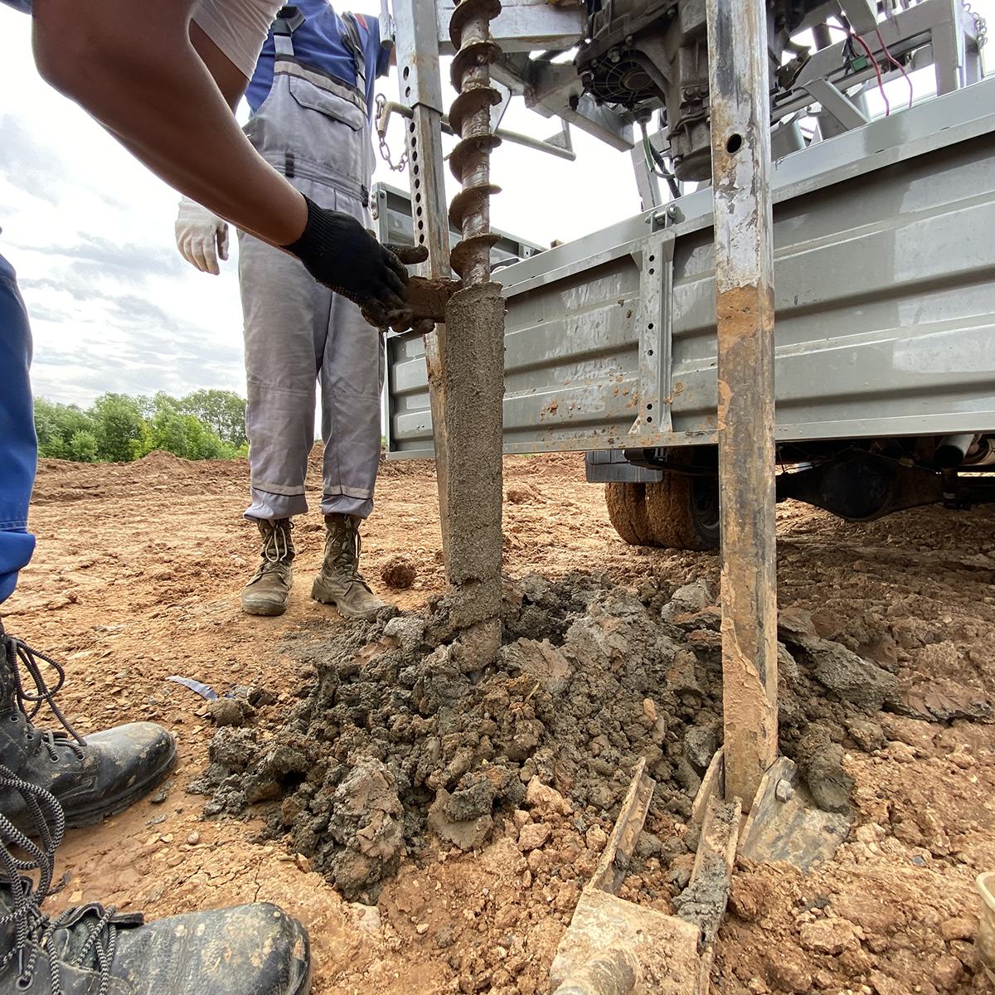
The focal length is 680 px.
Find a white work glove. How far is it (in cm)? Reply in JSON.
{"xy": [201, 235], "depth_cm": 159.7}
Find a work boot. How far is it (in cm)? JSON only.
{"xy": [272, 570], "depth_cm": 174.8}
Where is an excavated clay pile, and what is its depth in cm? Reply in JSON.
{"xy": [522, 723], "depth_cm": 101.3}
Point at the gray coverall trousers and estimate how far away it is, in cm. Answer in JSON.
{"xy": [310, 309], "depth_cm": 166.2}
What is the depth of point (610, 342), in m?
1.39
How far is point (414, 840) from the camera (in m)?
0.92
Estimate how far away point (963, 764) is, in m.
0.99
